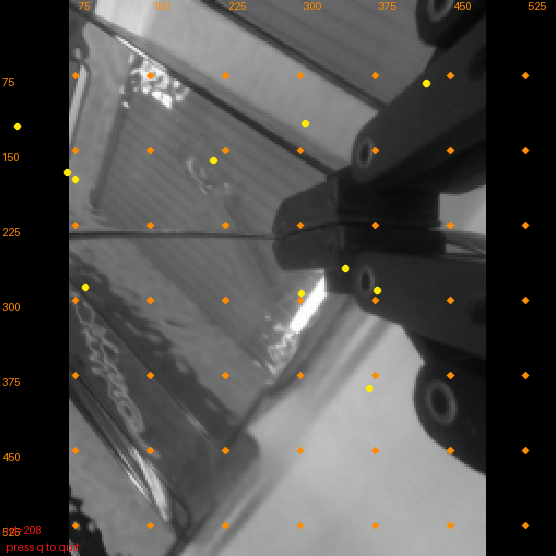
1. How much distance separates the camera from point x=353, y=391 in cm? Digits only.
24.0
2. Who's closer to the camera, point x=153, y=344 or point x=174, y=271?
point x=153, y=344
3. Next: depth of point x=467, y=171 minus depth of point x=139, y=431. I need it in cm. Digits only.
-18.1
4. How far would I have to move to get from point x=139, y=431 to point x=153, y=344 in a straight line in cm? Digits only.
6.0
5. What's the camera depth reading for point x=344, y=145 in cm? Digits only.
21.9
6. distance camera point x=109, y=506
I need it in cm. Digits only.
34.0
